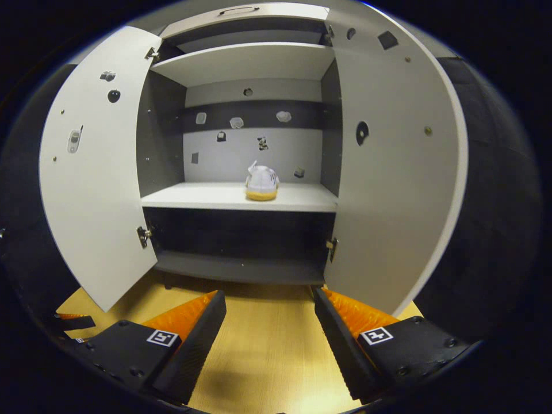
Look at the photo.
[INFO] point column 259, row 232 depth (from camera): 0.639 metres
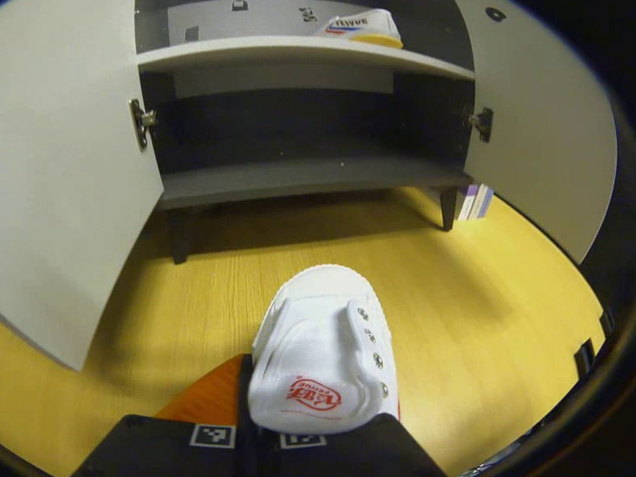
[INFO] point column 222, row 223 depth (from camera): 0.418 metres
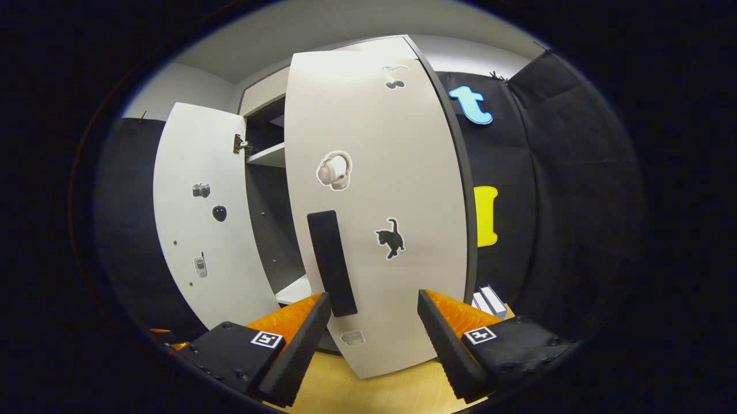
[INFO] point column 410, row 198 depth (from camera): 0.268 metres
